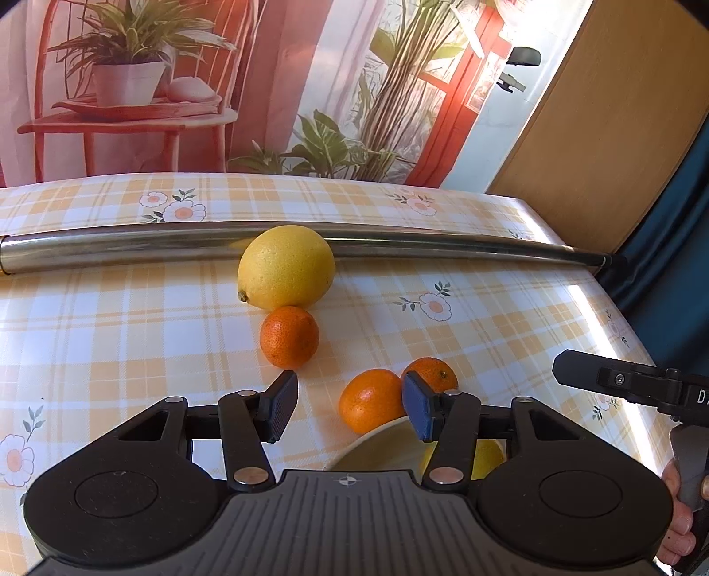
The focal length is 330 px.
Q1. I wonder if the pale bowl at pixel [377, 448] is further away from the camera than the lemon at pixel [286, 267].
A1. No

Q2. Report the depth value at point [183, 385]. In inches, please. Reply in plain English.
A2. In camera coordinates, point [183, 385] has a depth of 6.4 in.

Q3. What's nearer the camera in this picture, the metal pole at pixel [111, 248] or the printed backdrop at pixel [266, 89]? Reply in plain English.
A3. Of the metal pole at pixel [111, 248] and the printed backdrop at pixel [266, 89], the lower depth value goes to the metal pole.

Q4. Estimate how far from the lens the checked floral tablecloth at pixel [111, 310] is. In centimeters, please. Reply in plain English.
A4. The distance between the lens and the checked floral tablecloth at pixel [111, 310] is 17.4 cm.

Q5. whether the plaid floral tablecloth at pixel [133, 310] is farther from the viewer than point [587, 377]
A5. Yes

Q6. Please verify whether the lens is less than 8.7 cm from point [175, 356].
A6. No

